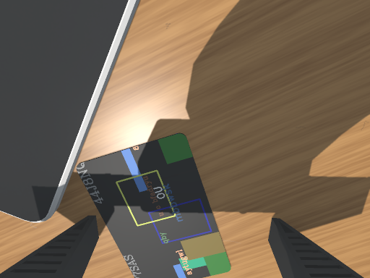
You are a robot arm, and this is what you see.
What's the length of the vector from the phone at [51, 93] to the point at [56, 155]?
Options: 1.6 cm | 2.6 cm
2.6 cm
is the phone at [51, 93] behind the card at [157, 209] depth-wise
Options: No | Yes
No
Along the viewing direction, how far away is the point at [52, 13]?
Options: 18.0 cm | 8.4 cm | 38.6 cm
8.4 cm
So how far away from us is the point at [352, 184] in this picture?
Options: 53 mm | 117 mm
117 mm
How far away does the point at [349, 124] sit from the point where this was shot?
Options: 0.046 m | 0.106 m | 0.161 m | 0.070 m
0.106 m
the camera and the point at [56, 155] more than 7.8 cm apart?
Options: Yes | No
Yes
